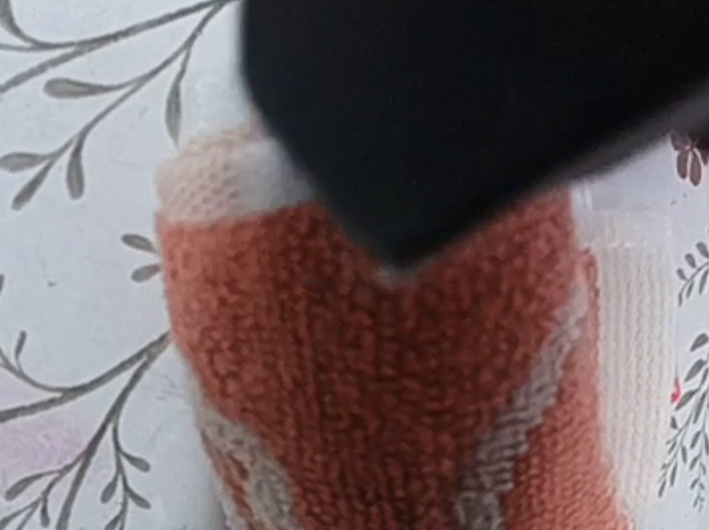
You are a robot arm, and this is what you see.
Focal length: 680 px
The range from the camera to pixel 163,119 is 0.094 m.
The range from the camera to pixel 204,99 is 0.097 m.
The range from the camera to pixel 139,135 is 0.093 m.
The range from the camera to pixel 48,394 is 0.086 m.
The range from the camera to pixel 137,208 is 0.092 m.
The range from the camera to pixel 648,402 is 0.144 m.
